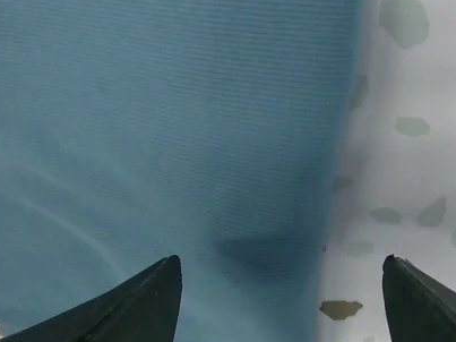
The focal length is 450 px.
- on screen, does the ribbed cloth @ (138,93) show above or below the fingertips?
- Above.
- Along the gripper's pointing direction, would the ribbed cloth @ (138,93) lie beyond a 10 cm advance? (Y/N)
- N.
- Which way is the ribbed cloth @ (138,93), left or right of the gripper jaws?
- Left.
